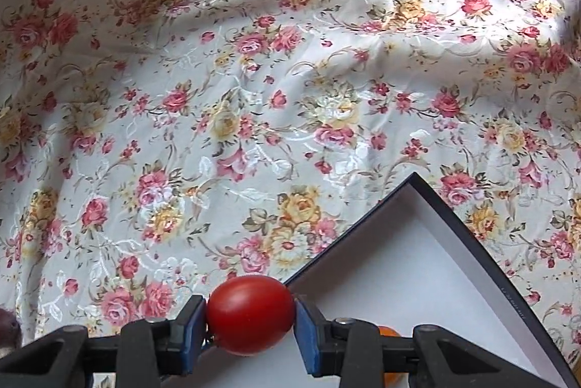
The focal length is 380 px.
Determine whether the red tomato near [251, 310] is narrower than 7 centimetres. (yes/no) yes
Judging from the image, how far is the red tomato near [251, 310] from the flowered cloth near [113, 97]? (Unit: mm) approx. 268 millimetres
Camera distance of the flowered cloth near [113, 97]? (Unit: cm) approx. 31.7 centimetres
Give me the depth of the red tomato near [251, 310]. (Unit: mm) approx. 123 millimetres
